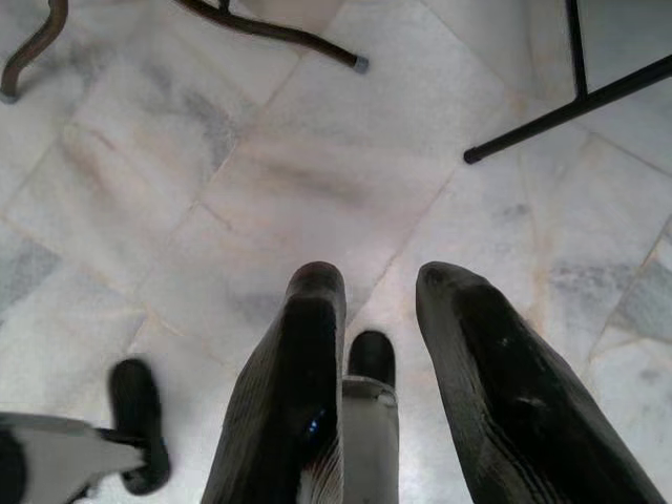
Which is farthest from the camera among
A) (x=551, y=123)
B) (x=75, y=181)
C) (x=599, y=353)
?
(x=75, y=181)

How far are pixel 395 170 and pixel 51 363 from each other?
2.070 feet

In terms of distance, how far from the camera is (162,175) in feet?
2.32

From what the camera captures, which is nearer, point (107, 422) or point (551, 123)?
point (551, 123)

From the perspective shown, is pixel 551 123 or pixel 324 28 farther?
pixel 324 28

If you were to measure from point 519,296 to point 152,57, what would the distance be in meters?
0.74

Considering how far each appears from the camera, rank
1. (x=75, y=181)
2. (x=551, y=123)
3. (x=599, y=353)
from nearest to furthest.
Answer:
(x=551, y=123), (x=599, y=353), (x=75, y=181)

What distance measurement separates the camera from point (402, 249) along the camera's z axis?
2.180 ft

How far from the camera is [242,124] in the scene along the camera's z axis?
27.96 inches

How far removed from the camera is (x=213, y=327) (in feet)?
2.18

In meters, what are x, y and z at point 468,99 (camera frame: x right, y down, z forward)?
(0.216, -0.246, 0.692)

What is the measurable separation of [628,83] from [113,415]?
792 millimetres

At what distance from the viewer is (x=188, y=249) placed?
0.69 meters

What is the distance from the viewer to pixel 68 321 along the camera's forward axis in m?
0.68

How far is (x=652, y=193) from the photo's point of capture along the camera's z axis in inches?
26.10

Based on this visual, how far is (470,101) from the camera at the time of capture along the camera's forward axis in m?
0.69

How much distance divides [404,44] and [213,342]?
583mm

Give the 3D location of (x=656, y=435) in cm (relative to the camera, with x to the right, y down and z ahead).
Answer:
(46.5, 27.0, 61.6)

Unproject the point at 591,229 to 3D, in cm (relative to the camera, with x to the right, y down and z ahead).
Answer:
(39.7, -3.1, 65.8)

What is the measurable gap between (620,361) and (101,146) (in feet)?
2.96

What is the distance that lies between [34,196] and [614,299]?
0.96 meters

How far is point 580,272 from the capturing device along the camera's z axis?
2.134 feet

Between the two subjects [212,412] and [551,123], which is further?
[212,412]
